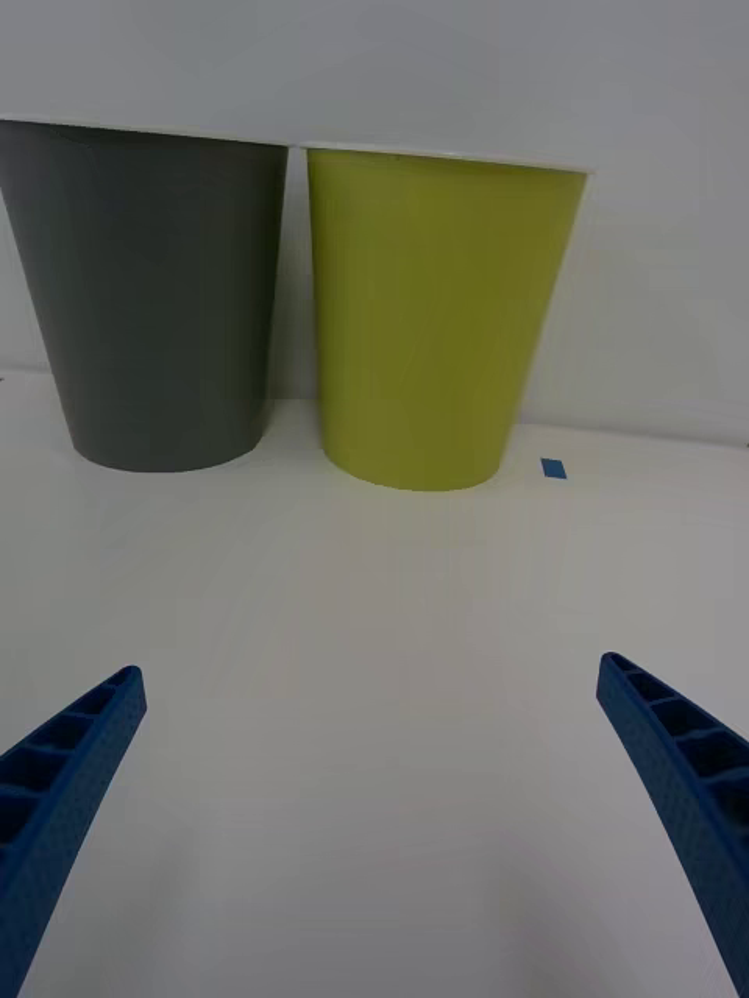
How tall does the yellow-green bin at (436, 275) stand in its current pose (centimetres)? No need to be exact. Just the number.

22

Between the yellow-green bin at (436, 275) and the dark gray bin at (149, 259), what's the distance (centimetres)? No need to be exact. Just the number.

18

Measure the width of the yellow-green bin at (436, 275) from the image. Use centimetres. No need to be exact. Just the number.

16

